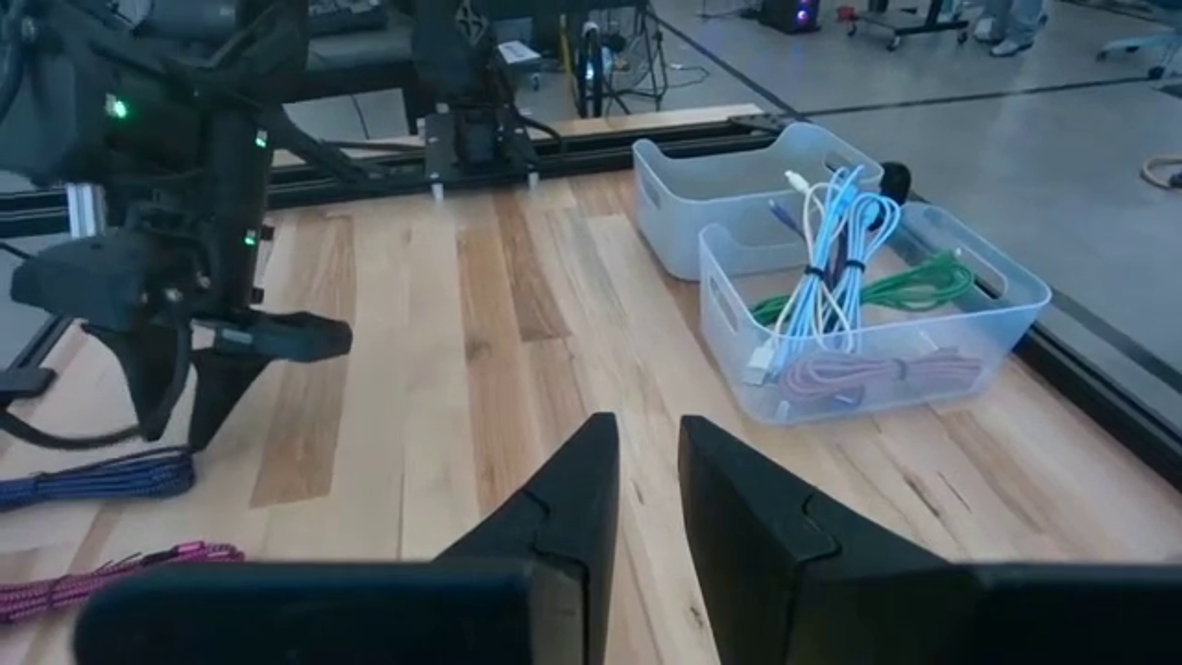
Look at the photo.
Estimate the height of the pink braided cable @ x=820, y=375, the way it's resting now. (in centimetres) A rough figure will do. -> It's 5 cm tall.
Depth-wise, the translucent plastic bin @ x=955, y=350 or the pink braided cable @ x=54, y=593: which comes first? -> The pink braided cable, I think.
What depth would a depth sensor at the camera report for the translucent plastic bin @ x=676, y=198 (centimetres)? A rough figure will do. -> The translucent plastic bin @ x=676, y=198 sits about 47 cm away.
